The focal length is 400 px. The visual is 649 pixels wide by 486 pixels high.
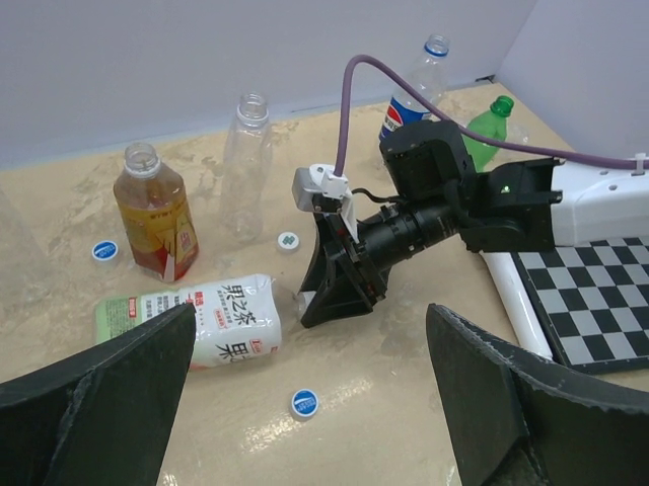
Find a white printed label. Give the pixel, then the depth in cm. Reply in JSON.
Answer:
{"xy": [218, 319], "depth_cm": 38.9}

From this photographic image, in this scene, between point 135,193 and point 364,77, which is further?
point 364,77

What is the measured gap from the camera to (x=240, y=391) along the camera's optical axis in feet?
1.398

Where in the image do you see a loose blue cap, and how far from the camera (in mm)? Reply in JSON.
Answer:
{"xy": [303, 403], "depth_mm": 416}

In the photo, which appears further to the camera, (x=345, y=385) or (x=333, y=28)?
(x=333, y=28)

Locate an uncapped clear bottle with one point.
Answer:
[246, 152]

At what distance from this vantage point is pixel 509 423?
81 millimetres

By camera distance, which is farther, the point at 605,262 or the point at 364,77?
the point at 364,77

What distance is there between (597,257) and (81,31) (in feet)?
2.597

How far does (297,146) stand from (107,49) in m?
0.296

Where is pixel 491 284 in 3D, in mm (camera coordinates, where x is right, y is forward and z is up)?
(233, 574, -55)

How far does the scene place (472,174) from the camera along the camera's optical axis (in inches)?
14.70

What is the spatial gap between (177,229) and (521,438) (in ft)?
1.305

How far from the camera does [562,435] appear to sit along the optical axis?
63 millimetres

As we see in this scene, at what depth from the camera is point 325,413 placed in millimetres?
429

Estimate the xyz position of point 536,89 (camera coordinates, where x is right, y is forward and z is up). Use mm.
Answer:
(462, 878, 352)

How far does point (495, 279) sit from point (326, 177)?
1.105 feet

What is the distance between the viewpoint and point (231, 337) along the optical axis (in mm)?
393

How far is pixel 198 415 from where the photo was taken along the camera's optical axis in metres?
0.405

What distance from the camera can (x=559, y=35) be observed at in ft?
2.641
